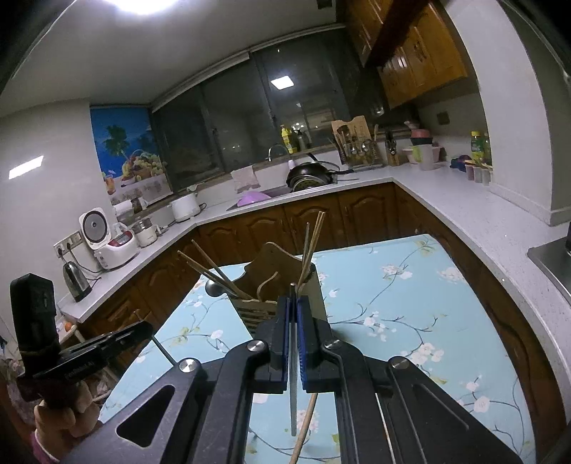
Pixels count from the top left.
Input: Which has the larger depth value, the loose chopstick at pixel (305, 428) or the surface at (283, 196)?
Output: surface at (283, 196)
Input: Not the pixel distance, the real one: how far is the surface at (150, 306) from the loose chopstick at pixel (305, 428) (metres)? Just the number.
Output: 1.155
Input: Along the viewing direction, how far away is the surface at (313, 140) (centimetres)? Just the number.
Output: 176.2
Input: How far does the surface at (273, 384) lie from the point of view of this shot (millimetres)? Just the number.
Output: 62
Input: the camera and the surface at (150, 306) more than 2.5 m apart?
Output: no
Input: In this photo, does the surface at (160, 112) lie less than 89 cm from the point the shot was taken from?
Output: no
